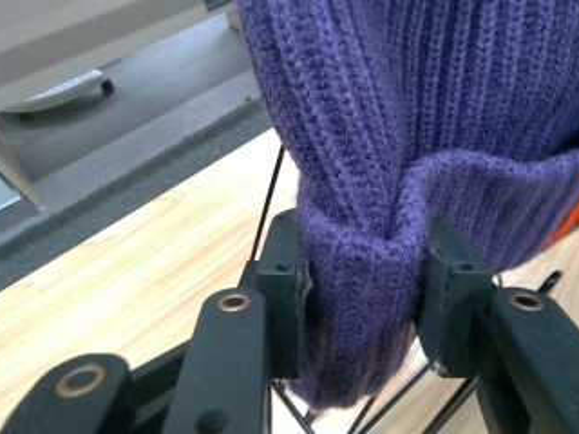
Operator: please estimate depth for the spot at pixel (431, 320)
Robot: Approximately 7.5 centimetres
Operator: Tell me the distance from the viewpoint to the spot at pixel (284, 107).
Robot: Approximately 6.8 centimetres
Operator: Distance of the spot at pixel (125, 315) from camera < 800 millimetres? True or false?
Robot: True
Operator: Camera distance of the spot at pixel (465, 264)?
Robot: Approximately 6.7 centimetres
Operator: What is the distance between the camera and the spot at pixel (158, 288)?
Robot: Approximately 37.1 centimetres
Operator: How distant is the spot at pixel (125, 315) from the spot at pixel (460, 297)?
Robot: Approximately 34.7 centimetres
